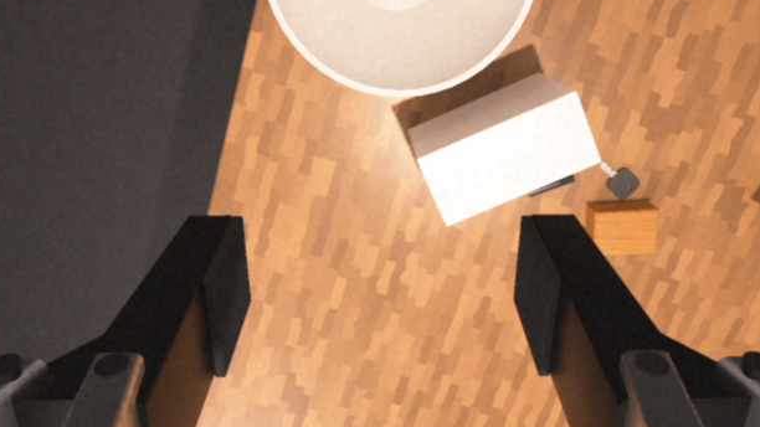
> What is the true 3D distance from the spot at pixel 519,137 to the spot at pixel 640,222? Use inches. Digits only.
7.3
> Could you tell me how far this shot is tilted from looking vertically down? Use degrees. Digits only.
21
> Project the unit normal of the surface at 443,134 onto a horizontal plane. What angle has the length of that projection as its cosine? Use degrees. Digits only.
0
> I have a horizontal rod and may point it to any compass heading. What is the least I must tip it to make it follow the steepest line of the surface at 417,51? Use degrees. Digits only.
48
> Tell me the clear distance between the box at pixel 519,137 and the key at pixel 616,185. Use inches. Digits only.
1.9
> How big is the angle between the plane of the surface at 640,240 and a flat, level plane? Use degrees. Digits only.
0
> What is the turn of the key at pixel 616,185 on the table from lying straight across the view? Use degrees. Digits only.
43
